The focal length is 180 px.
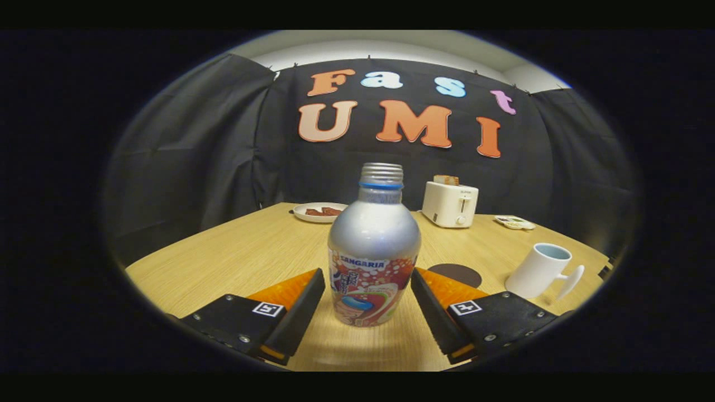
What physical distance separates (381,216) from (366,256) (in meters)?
0.031

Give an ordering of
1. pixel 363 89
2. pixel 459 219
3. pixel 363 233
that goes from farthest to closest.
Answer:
pixel 363 89 → pixel 459 219 → pixel 363 233

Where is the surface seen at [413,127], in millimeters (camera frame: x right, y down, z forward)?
(215, -385, 669)

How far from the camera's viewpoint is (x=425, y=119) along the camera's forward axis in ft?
2.121

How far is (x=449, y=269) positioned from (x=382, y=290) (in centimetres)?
19.9

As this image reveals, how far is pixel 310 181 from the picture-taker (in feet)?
2.686

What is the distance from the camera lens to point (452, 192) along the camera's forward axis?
46.2 centimetres

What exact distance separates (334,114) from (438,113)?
1.489 ft

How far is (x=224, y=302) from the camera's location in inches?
2.59

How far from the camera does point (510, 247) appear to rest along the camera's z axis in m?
0.340

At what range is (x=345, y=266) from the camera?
0.119m

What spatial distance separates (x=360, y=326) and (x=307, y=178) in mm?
776

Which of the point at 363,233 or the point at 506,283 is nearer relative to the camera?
the point at 363,233

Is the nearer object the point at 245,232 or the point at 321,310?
the point at 321,310

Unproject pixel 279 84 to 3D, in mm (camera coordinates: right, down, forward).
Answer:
(-437, -765, 680)

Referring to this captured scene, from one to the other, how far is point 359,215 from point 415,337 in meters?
0.148

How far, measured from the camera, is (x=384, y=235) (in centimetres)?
11.1

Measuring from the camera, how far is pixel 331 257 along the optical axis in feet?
0.420

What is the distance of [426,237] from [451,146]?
49.8 cm

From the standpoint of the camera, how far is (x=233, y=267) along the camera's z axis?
224mm

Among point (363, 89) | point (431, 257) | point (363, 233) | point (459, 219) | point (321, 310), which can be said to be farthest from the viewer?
point (363, 89)

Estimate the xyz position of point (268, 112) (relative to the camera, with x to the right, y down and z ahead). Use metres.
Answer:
(-0.473, -0.566, 0.728)

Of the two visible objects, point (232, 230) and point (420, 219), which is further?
point (420, 219)
